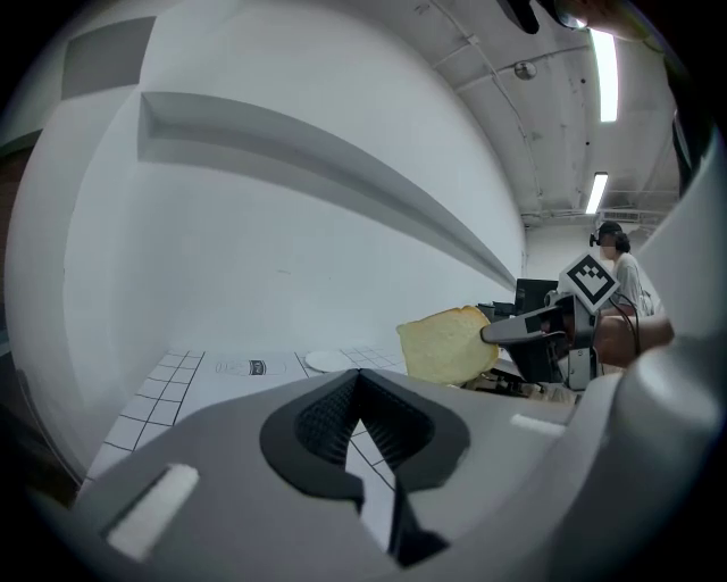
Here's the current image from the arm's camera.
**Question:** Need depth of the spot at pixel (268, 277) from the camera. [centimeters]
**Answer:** The camera is 50.6 cm from the spot at pixel (268, 277).

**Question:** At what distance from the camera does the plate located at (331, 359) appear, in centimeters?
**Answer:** The camera is 55.5 cm from the plate located at (331, 359).

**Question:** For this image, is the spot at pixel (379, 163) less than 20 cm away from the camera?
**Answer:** Nope

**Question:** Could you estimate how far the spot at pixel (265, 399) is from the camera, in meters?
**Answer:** 0.067 m.

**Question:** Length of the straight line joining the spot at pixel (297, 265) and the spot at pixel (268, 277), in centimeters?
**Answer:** Around 10.2 cm, point to point.

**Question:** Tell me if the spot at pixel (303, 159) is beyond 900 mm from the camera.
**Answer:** Nope

